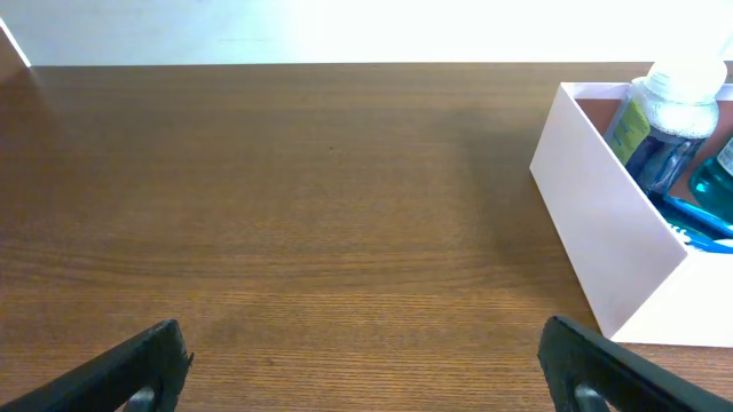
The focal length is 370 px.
The approach-axis offset between the TCP and the teal mouthwash bottle @ (711, 181) is 237 millimetres.
Measured sideways from the fingers, the position of the teal mouthwash bottle @ (711, 181) is 308 millimetres right.
